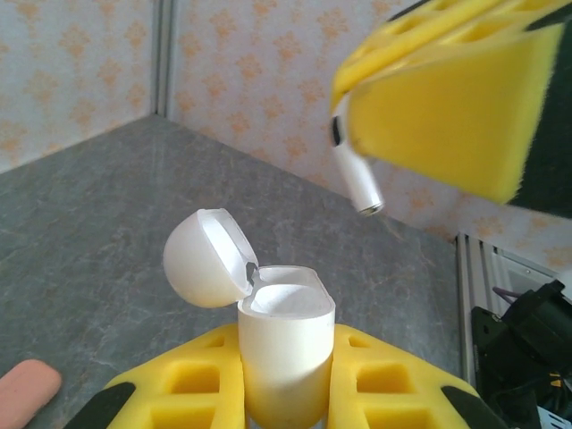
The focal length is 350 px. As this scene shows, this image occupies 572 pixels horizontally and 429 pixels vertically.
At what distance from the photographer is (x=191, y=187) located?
2.010 feet

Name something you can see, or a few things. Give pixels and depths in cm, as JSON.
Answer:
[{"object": "open white case", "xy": [286, 344], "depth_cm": 6.7}, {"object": "white earbud", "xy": [356, 168], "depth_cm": 8.3}]

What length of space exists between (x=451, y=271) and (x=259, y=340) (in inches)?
24.73

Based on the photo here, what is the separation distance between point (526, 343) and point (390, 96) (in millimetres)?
447

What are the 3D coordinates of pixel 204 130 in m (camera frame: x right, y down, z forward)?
(-0.184, -0.202, 0.834)

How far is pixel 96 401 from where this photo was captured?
57 mm

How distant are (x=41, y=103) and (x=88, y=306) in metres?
0.376

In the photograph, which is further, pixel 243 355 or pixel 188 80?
pixel 188 80

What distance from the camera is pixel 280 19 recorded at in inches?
25.65

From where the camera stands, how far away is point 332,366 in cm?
6.9

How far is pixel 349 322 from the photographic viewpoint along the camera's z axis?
467mm

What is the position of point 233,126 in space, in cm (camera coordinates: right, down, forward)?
(-10.9, -20.2, 79.9)

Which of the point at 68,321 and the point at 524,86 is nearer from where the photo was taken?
the point at 524,86

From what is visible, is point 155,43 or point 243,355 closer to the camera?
point 243,355

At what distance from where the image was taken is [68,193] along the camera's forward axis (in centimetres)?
52.5

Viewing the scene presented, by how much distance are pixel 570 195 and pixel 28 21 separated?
2.155 ft

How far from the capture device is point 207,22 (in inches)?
27.71

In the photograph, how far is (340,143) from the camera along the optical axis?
8.5 centimetres
